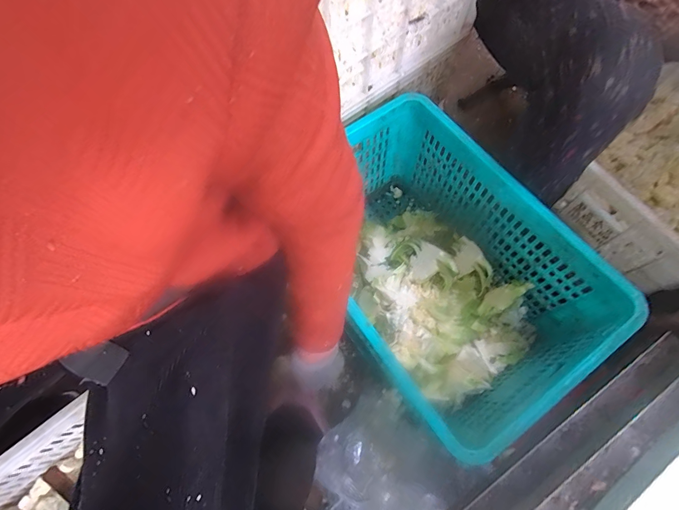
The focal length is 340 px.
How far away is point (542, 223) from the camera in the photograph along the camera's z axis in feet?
1.82

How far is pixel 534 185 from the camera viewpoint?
557 millimetres

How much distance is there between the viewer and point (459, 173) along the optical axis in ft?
2.15

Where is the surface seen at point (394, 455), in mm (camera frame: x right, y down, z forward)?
(89, 324, 559)

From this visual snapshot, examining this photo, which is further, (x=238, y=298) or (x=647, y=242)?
(x=647, y=242)

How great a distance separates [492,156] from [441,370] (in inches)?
15.54

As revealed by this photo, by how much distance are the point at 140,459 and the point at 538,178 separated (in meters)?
0.60

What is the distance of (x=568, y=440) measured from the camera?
1.493 feet

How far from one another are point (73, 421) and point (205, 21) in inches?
23.34

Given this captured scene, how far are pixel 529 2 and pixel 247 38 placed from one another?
62.4 cm

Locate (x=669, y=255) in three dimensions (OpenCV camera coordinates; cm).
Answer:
(53.1, 0.1, 55.5)

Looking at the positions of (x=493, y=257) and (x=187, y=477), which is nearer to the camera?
(x=187, y=477)

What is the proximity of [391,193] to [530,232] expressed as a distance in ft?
1.16

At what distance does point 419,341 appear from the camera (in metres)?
0.65

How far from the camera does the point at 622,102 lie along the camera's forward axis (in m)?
0.42

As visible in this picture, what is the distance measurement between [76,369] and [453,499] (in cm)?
48.7

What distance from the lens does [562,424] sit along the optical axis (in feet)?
1.55

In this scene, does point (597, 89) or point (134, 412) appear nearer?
point (134, 412)

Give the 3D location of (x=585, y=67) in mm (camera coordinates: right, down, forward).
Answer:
(297, -227, 417)

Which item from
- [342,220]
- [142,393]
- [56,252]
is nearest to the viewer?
[56,252]

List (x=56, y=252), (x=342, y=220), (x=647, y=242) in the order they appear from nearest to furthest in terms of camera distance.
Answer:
(x=56, y=252), (x=342, y=220), (x=647, y=242)

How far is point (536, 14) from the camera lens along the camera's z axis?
19.83 inches

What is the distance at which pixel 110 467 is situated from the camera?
0.826 feet
